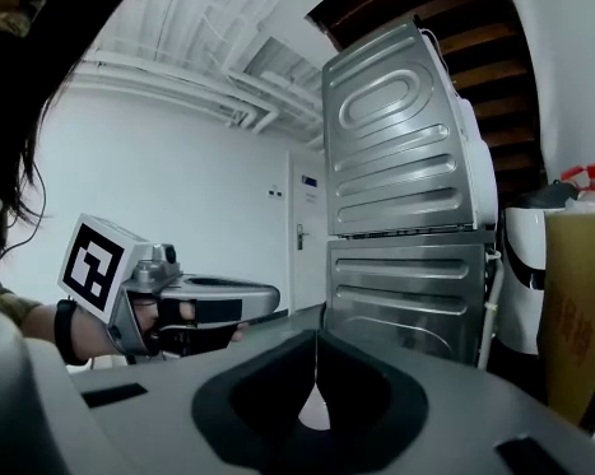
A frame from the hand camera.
Under 0.09 m from the camera, pixel (x=185, y=324)? Write 1 for yes and 0 for no.
Answer: 0
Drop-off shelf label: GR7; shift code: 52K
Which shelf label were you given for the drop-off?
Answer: The drop-off shelf label is GR7.
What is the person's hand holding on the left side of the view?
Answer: A handheld gripper device with a black-and-white square marker on it.
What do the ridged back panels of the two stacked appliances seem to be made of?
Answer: They seem to be made of shiny silver metal.
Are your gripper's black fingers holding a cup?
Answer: No, they aren't.
